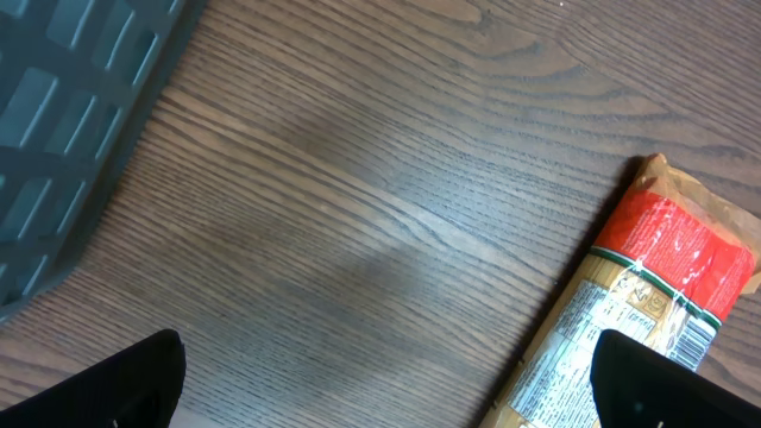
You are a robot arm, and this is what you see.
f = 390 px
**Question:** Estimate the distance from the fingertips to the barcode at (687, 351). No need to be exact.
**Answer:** 20 centimetres away.

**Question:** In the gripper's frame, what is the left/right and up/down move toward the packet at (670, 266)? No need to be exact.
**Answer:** Shift 15 centimetres right and 4 centimetres down.

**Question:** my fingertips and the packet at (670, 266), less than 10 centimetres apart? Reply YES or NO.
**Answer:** NO.

